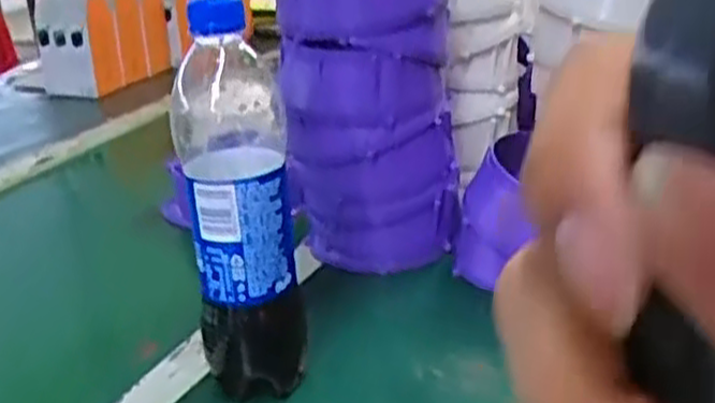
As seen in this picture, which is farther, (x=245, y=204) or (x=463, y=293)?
(x=463, y=293)

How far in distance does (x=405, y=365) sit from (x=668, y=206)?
0.437 metres

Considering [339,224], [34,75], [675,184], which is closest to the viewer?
[675,184]

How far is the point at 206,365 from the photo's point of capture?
511mm

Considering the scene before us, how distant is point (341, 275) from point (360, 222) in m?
0.041

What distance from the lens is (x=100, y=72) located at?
114.6 cm

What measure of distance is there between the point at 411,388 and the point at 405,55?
0.201 metres

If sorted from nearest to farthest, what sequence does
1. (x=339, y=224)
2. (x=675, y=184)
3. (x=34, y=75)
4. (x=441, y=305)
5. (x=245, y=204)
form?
(x=675, y=184) → (x=245, y=204) → (x=441, y=305) → (x=339, y=224) → (x=34, y=75)

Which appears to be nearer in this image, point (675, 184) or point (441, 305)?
point (675, 184)

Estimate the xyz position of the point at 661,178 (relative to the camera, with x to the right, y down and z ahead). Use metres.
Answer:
(0.033, -0.002, 0.092)

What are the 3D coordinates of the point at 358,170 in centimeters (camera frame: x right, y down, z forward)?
(0.0, -2.2, 59.7)

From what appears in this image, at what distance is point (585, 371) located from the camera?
10.8 cm

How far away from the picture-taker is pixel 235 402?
0.505 m

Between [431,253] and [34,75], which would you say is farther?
[34,75]

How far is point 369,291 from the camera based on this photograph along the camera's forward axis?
60.0 centimetres

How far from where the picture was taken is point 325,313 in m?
0.557

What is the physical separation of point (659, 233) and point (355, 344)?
452mm

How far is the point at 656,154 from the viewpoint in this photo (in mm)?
91

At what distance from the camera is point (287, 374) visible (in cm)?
52.0

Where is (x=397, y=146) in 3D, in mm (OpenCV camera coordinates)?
(27, -37, 581)

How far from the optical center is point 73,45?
110.5 cm

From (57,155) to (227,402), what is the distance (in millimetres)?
515

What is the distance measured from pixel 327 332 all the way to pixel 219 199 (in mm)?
141
